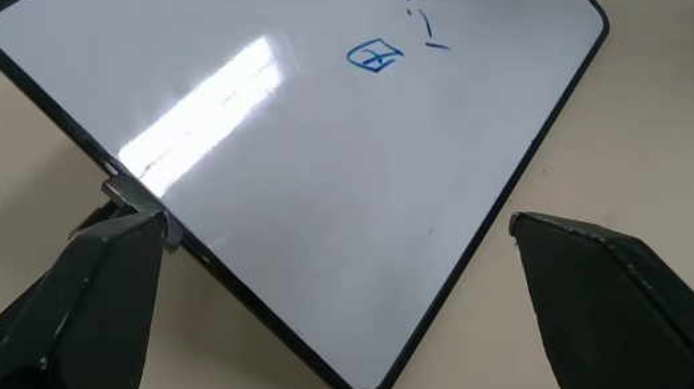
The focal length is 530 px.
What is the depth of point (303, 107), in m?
0.22
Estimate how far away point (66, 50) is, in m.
0.18
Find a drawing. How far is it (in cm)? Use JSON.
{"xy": [374, 56], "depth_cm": 23.8}
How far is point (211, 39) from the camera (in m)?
0.21
